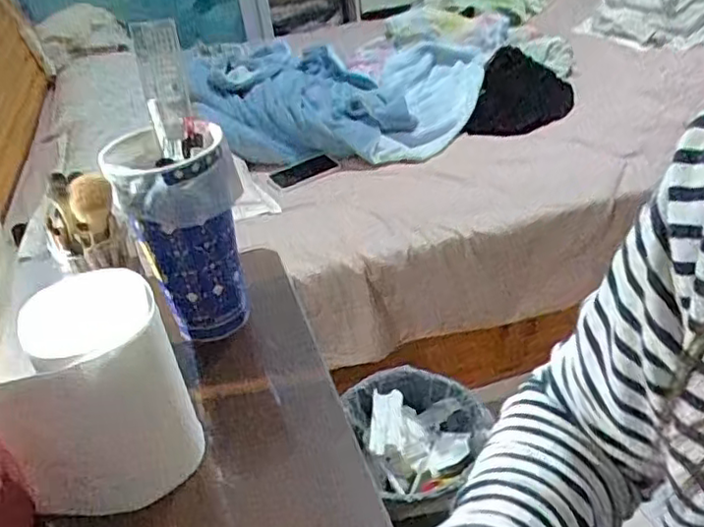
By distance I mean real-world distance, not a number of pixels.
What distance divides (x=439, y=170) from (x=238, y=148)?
52.7cm

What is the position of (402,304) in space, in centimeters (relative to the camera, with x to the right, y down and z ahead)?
(9.6, 7.7, 123.0)

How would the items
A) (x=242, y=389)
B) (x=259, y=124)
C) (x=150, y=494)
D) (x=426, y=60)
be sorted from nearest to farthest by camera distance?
1. (x=150, y=494)
2. (x=242, y=389)
3. (x=259, y=124)
4. (x=426, y=60)

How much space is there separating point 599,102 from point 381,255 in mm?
847

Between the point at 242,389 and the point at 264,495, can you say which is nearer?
the point at 242,389

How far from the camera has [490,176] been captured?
1.414 meters

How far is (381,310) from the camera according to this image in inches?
48.17

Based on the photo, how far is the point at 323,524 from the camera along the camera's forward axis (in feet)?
2.227

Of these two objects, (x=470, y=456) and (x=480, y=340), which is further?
(x=480, y=340)

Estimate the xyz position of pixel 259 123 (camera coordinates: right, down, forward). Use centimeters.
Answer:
(-23.4, -35.2, 163.0)

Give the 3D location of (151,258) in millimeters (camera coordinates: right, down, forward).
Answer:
(-153, -4, 496)

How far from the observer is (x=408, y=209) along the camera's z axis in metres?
1.320

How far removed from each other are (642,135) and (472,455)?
0.887 meters

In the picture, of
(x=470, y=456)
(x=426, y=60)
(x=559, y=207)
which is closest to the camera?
(x=470, y=456)

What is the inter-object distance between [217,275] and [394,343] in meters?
0.818

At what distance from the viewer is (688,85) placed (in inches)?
67.91

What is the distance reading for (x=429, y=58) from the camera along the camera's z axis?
1828 millimetres

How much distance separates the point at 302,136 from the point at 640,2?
123.7cm

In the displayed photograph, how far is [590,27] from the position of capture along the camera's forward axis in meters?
2.051

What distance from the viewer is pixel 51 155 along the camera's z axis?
1.935 metres

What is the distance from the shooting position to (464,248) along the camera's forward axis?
122.0 centimetres

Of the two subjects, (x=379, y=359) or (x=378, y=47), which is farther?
(x=378, y=47)

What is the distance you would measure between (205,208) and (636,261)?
0.291m
